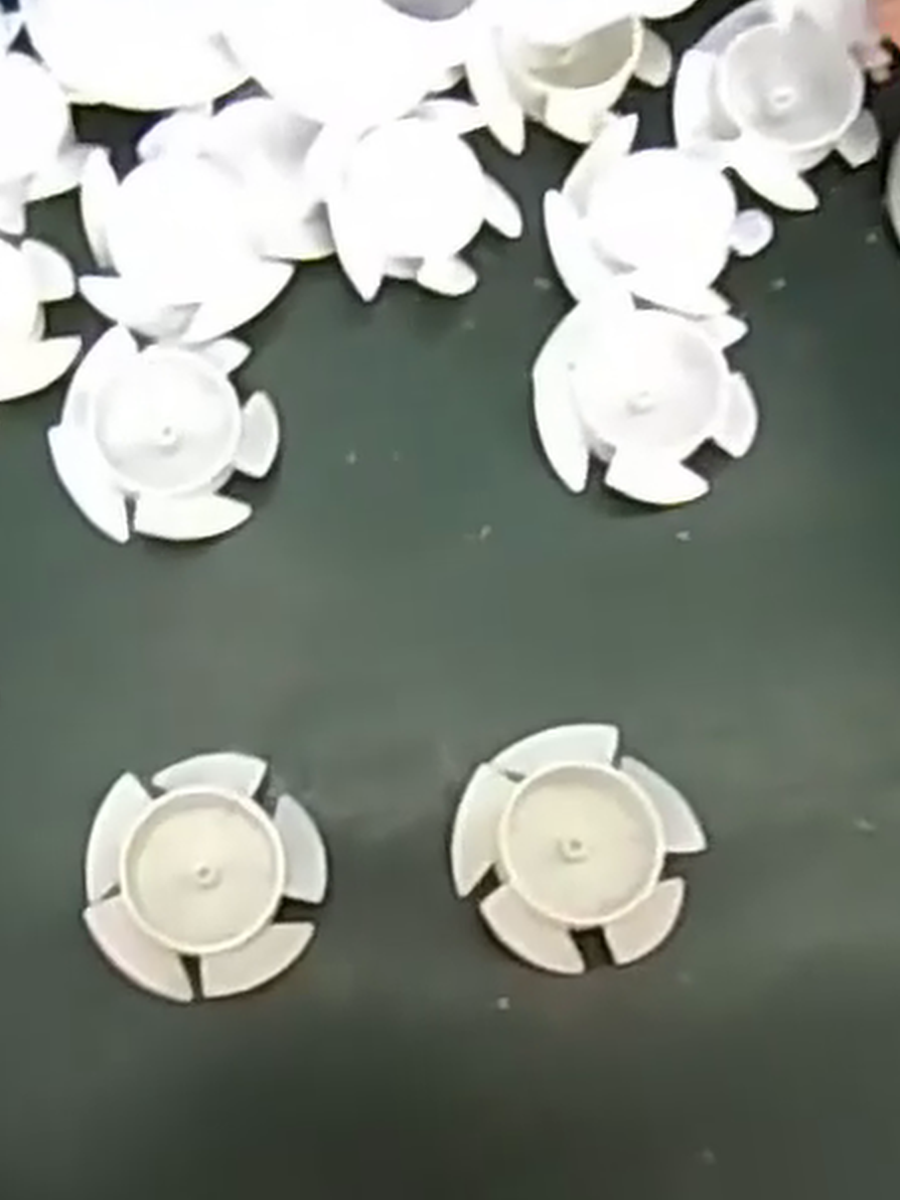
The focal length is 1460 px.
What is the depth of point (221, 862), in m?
0.249
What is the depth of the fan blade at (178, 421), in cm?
27.8
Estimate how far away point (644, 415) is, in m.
0.274
